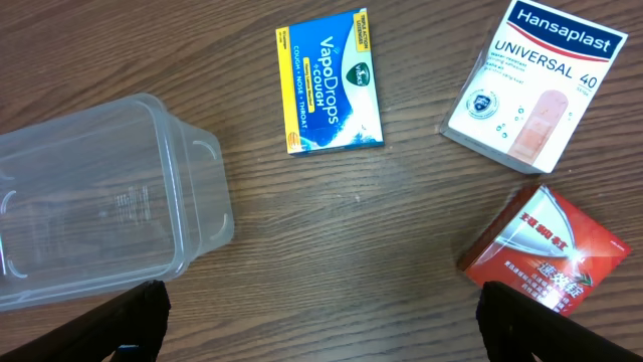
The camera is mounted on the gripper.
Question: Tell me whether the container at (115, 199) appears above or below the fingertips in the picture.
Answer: The container at (115, 199) appears above the fingertips in the picture.

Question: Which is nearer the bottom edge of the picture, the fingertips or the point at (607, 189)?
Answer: The fingertips are closer to the bottom edge than the point at (607, 189).

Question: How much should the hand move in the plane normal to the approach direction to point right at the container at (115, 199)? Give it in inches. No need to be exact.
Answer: Move the gripper 9 in to the left and 4 in down.

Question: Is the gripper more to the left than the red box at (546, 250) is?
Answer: yes

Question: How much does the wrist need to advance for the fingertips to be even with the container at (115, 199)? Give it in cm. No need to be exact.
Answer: The container at (115, 199) is 23 cm ahead.

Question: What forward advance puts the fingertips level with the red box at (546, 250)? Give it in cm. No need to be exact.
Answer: Around 12 cm forward.

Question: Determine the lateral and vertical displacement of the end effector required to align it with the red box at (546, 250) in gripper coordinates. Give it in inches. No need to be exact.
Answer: The alignment correction needed for the red box at (546, 250) in the gripper frame is 6 in to the right and 3 in down.

